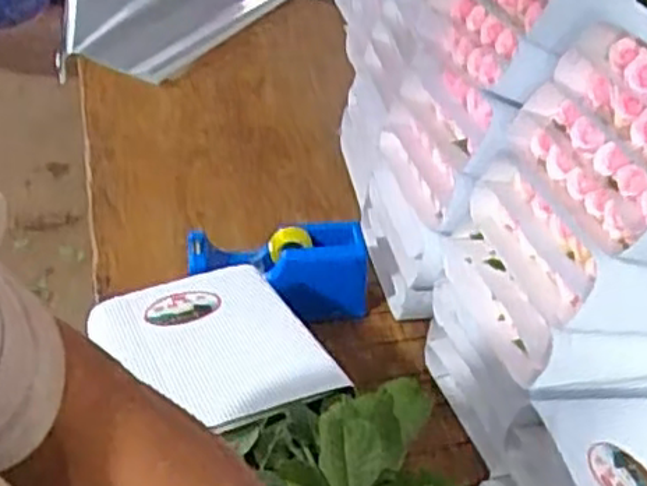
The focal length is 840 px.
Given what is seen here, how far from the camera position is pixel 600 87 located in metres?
0.70

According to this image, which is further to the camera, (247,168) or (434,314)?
(247,168)

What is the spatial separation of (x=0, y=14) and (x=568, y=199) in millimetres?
2250

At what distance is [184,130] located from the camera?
122.9 cm

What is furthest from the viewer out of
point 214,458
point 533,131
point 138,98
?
point 138,98

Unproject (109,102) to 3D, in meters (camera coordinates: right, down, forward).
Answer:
(-0.315, -0.207, 1.256)

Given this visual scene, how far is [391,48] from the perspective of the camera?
3.612ft

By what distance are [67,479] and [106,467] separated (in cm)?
2.4

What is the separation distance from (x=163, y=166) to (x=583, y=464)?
0.79 metres

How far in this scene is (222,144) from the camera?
1.22 meters

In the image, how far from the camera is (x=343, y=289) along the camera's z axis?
0.93 metres

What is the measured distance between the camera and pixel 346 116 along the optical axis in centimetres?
115.3

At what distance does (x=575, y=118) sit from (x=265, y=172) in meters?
0.58

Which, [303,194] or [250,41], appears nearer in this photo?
[303,194]

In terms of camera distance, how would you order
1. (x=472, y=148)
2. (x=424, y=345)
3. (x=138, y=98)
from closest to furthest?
(x=472, y=148)
(x=424, y=345)
(x=138, y=98)

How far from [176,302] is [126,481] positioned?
400 mm

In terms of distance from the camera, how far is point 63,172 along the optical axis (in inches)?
90.09

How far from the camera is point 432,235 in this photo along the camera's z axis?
84.7cm

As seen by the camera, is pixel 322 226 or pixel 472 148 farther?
pixel 322 226

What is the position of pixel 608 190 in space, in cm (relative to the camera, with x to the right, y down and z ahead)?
(22.8, -4.2, 66.7)

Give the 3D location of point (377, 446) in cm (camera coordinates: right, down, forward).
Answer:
(3.6, 13.6, 56.4)

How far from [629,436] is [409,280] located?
29.8cm

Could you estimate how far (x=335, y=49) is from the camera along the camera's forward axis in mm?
1321
